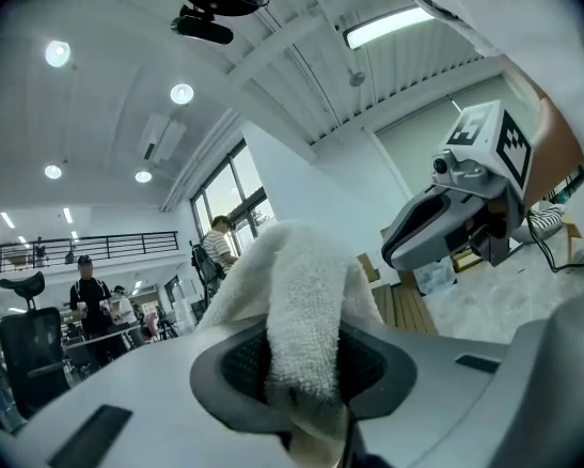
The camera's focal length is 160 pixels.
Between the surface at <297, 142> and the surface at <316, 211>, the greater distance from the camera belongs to the surface at <316, 211>.
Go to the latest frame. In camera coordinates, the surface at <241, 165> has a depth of 4.6m.
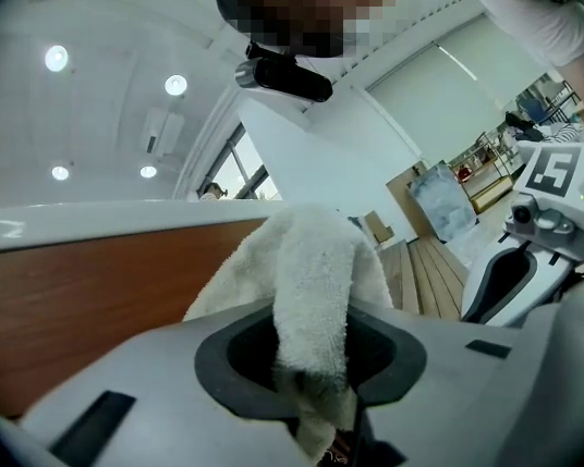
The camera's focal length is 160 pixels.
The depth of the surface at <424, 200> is 1.6m.
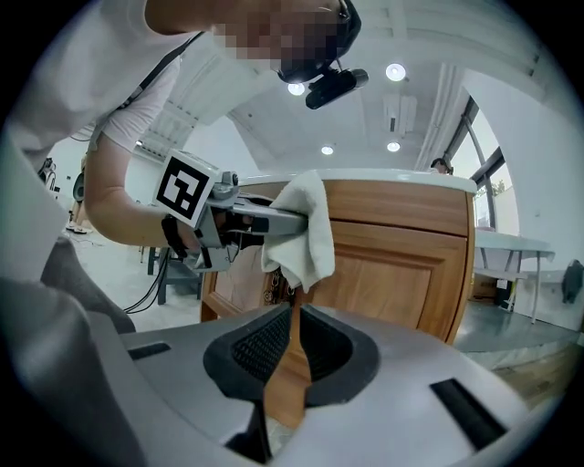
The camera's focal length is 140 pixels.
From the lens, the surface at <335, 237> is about 0.2m away.
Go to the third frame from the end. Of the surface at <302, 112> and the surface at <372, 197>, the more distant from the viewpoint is the surface at <372, 197>.
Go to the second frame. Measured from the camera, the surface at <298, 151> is 3.1m away.
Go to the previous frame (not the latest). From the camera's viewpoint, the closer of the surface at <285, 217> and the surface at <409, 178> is the surface at <285, 217>.
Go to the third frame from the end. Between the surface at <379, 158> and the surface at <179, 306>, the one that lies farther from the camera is the surface at <179, 306>.
